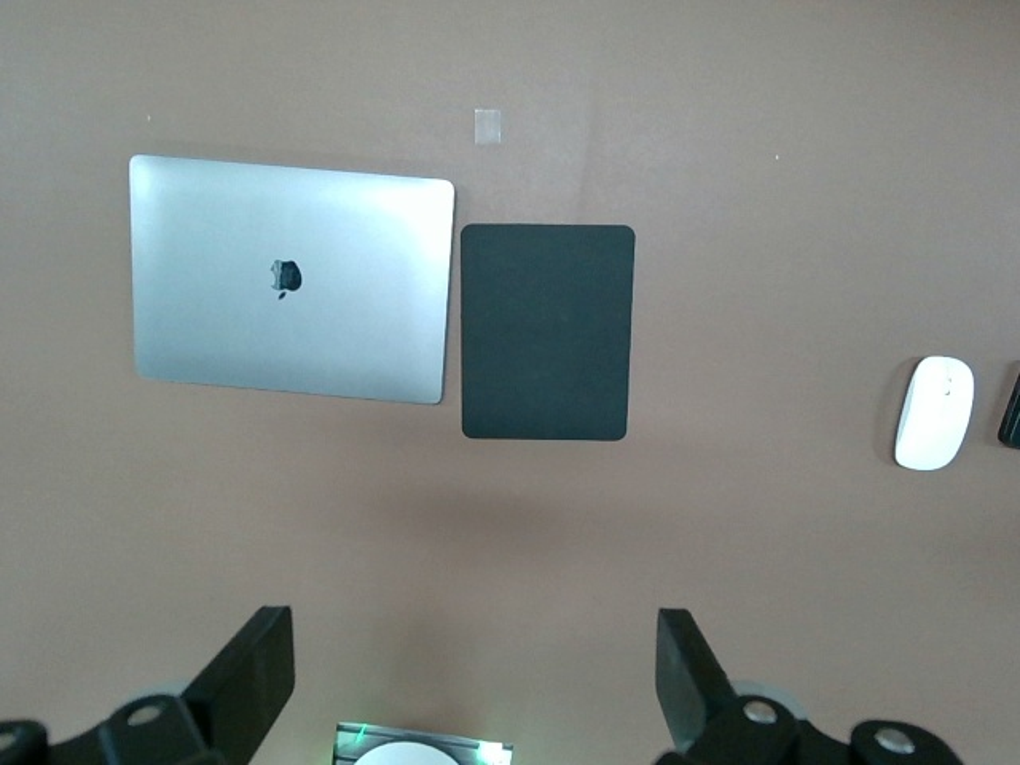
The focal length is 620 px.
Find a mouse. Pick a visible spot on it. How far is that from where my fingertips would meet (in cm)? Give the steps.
Where the fingertips would meet: pixel (476, 622), depth ≈ 16.4 cm
Mouse: pixel (941, 394), depth ≈ 58.0 cm
Forward = object depth - fingertip depth = 58.0 - 16.4 = 41.6 cm
Right of the fingertips ≈ 41.4 cm
Down from the fingertips ≈ -5.7 cm
Straight-line distance = √(forward² + right² + down²) = √(41.6² + 41.4² + (-5.7)²) = 59.0 cm
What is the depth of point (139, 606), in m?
0.664
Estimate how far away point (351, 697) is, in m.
0.678
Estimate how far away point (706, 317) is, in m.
0.590
